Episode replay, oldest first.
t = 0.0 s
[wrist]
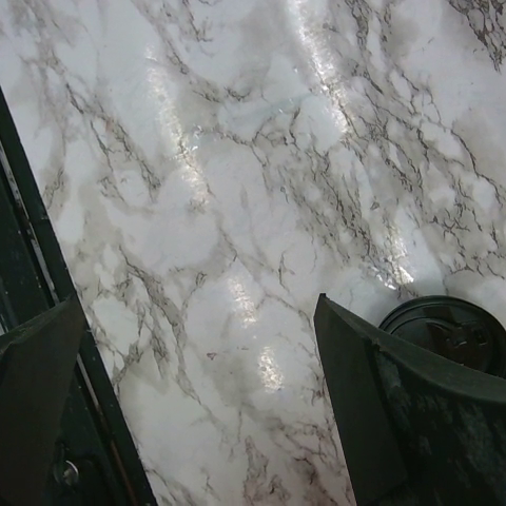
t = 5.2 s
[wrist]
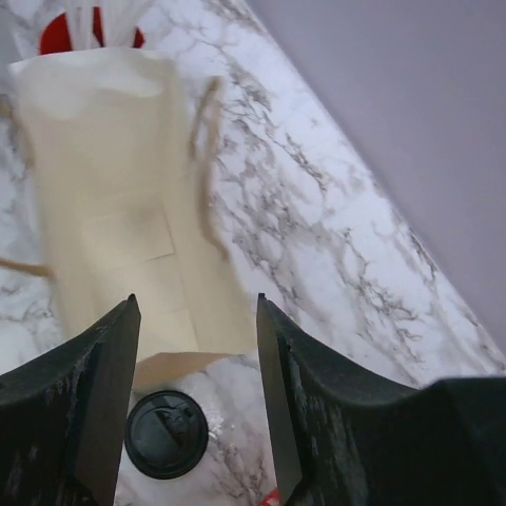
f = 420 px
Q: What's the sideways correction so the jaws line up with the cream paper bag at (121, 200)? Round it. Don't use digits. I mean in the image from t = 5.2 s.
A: left by ten centimetres
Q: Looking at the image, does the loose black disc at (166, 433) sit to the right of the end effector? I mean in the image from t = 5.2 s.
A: no
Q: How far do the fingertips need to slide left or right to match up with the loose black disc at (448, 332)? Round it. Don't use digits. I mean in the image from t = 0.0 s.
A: right by seventeen centimetres
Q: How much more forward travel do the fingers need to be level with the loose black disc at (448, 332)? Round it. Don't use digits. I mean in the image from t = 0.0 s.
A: six centimetres
